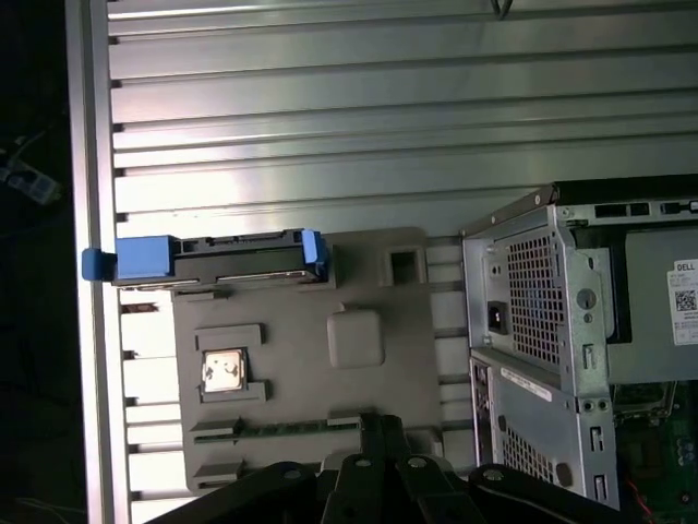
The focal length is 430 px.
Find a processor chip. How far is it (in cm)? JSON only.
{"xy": [224, 366], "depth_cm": 35.3}
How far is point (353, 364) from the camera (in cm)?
22.7
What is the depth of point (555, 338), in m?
0.24
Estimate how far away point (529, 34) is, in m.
0.39
